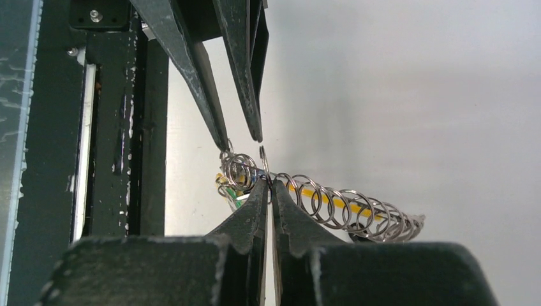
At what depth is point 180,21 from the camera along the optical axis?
0.409 ft

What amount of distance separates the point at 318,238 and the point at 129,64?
359mm

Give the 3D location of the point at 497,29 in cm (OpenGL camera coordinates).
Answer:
(32.2, 17.8, -39.0)

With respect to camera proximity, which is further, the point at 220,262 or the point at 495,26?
the point at 495,26

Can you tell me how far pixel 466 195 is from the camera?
346 mm

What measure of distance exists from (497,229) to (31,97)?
0.595 metres

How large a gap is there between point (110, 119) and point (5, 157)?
0.399 feet

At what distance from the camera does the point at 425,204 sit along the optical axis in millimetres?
340

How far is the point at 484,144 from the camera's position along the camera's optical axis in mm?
359

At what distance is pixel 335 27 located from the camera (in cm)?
37.4

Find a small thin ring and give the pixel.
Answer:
(263, 159)

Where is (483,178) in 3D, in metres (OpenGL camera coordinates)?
(0.273, -0.032, -0.351)

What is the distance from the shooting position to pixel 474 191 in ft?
1.139

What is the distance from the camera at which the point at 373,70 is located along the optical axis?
367 millimetres

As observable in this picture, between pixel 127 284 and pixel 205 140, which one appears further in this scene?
pixel 205 140

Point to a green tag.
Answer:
(241, 201)

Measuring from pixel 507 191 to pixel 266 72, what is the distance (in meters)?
0.347

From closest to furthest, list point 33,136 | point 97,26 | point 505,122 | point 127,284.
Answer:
1. point 127,284
2. point 33,136
3. point 97,26
4. point 505,122

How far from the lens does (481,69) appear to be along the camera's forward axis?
0.378 meters
